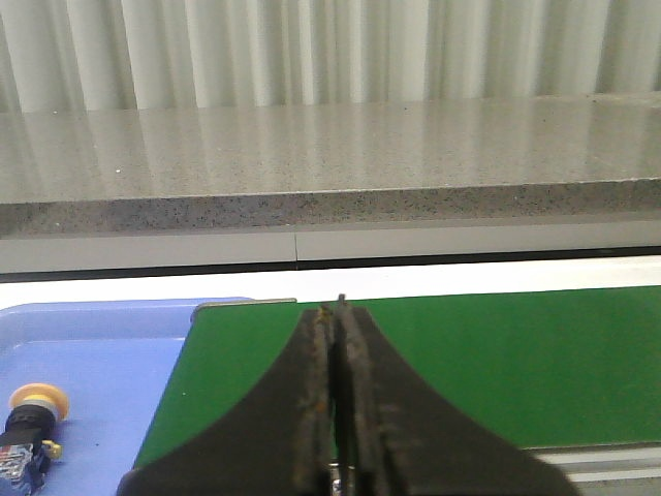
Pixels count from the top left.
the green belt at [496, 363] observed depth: 31 cm
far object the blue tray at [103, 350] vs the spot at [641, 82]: the spot at [641, 82]
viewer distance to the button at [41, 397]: 35 cm
